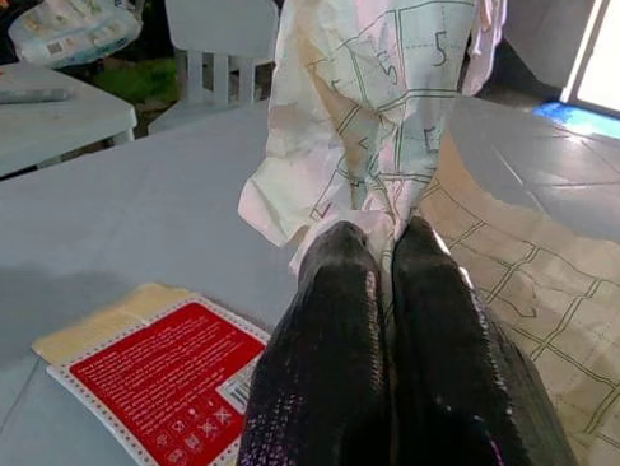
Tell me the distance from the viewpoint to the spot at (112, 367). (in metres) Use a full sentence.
The z-distance from the camera to the spot at (112, 367) is 0.241 m.
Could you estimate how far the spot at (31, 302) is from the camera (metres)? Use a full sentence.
The spot at (31, 302) has a depth from the camera of 0.292 m.
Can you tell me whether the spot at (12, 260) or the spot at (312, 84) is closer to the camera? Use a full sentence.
Of the spot at (12, 260) and the spot at (312, 84), nearest the camera position is the spot at (312, 84).
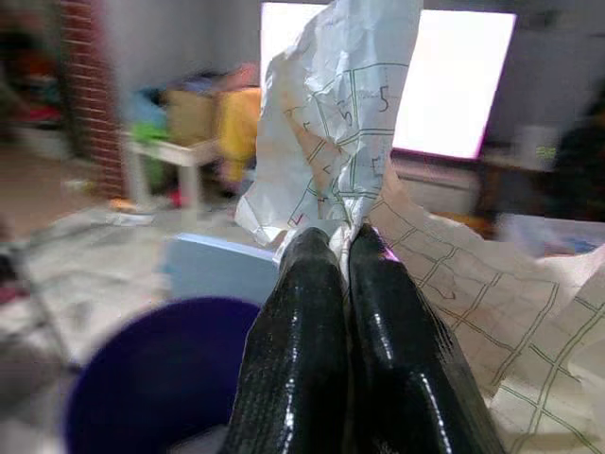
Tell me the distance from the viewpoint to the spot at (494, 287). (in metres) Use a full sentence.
The z-distance from the camera to the spot at (494, 287) is 0.118 m.
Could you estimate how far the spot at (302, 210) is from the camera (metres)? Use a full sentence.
The spot at (302, 210) has a depth from the camera of 0.120 m.
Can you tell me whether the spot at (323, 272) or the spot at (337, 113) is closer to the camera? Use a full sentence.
Of the spot at (323, 272) and the spot at (337, 113), nearest the camera position is the spot at (323, 272).
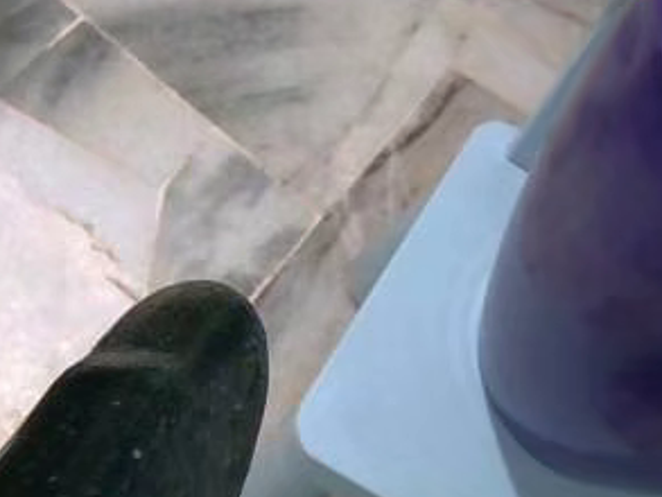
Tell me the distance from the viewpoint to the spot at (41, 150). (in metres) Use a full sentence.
The z-distance from the camera to the spot at (41, 150) is 0.901 m.
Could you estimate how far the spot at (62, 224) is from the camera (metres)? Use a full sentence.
The spot at (62, 224) has a depth from the camera of 0.873 m.
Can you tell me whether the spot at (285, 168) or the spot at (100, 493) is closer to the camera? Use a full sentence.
Of the spot at (285, 168) and the spot at (100, 493), nearest the camera position is the spot at (100, 493).
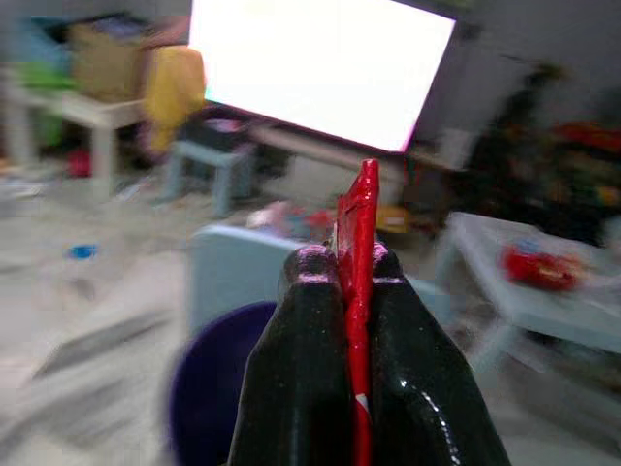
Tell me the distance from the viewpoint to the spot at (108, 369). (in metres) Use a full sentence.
The z-distance from the camera to the spot at (108, 369) is 1.005 m.
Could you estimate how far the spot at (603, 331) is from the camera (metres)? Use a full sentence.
The spot at (603, 331) has a depth from the camera of 0.902 m.
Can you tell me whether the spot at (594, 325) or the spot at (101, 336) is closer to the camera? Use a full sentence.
Of the spot at (594, 325) and the spot at (101, 336), nearest the camera position is the spot at (594, 325).
